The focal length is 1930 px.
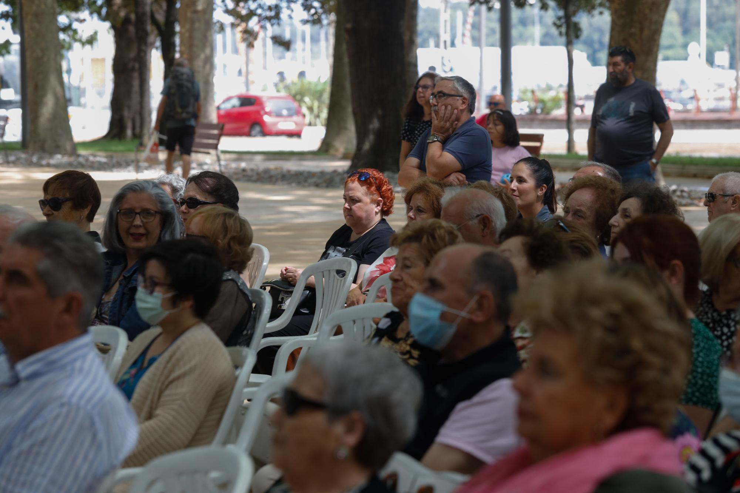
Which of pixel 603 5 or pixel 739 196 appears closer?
pixel 739 196

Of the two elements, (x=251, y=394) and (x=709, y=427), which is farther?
(x=251, y=394)

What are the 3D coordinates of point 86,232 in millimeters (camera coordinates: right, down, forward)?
(-1562, -75, 10621)

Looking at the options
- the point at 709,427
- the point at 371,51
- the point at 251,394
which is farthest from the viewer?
the point at 371,51

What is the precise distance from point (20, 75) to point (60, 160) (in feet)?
23.2

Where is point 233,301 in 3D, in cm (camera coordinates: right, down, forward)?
(-56, 23, 790)

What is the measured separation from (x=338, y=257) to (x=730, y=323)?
3.99 m

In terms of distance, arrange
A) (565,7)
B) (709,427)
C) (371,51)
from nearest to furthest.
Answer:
(709,427) → (371,51) → (565,7)

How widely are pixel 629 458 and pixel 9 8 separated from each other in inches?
2499

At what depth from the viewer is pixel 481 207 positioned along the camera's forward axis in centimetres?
911

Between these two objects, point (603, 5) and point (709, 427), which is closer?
point (709, 427)

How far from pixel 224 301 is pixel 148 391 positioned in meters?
1.63

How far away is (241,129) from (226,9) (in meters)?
13.4

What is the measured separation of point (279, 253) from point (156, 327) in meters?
12.0

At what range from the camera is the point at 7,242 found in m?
5.40

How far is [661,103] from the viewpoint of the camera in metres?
17.5

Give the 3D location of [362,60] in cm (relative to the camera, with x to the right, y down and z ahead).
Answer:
(-12, -321, 3318)

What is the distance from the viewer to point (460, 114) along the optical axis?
12161 mm

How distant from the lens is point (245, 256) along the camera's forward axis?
8.59 metres

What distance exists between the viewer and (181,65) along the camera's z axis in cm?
3505

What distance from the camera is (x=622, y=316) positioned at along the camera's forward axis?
394 cm

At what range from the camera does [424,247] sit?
7.43m

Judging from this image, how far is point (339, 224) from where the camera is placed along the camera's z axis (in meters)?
23.7
